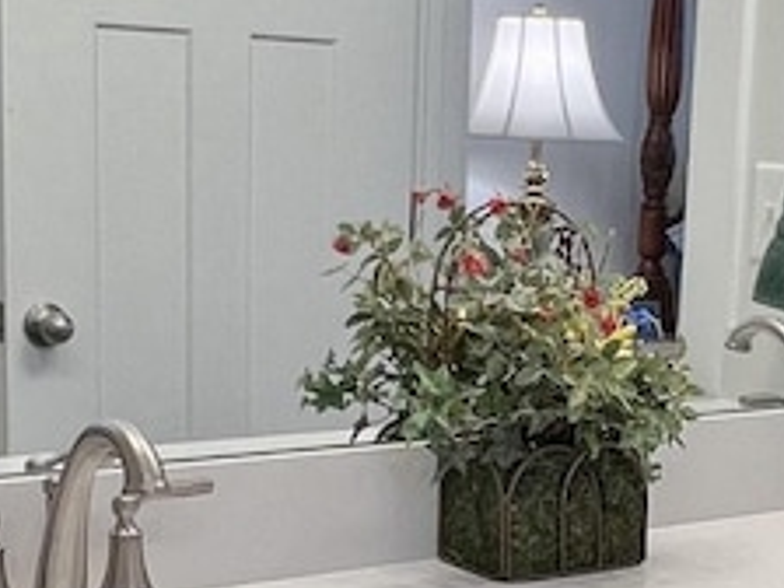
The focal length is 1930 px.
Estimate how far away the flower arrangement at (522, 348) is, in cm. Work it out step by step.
Endpoints: (303, 385), (695, 385)
Physical size ≈ 32.0 cm
Size in the image = 695 - 303 = 392 px
Distance from the camera = focal length · physical size / size in the image = 1930 · 32.0 / 392 = 157.6 cm
